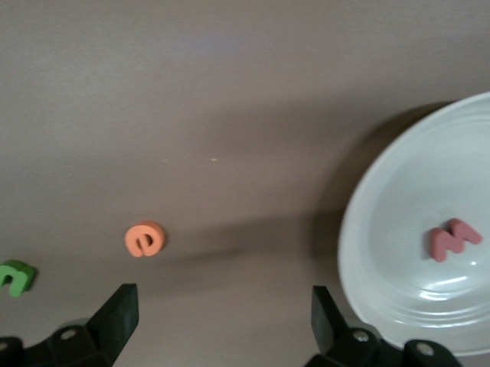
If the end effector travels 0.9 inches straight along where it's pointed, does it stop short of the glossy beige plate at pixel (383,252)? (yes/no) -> yes
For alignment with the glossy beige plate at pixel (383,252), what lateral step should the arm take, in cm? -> 11.3 centimetres to the right
